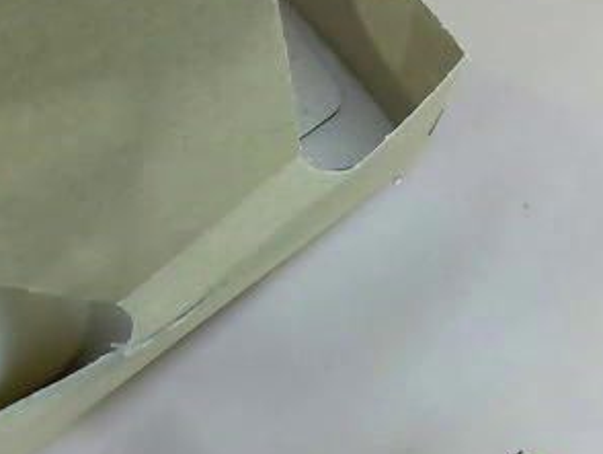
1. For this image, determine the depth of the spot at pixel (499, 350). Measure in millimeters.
roughly 232 millimeters
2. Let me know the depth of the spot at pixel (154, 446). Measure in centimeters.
roughly 23.3 centimeters
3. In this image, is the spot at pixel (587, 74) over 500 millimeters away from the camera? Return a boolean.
false
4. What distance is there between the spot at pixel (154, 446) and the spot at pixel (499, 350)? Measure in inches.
roughly 4.6 inches
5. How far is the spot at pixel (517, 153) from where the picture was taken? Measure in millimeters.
roughly 242 millimeters
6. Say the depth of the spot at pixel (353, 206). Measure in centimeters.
roughly 22.9 centimeters
